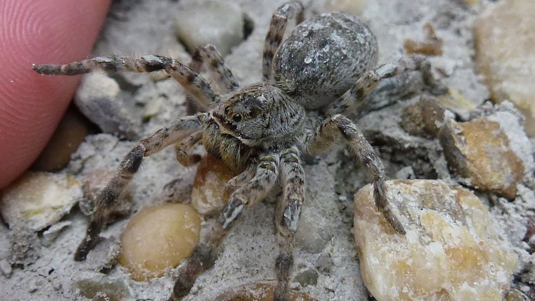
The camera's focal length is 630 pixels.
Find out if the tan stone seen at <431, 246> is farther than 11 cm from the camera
no
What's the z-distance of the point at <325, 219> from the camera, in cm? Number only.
5.2
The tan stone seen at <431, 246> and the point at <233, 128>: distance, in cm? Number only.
1.8
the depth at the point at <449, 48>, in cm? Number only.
6.2
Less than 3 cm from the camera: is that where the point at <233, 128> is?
no
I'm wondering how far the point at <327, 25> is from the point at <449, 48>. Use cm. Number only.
1.4
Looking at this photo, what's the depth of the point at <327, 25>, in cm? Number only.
5.6
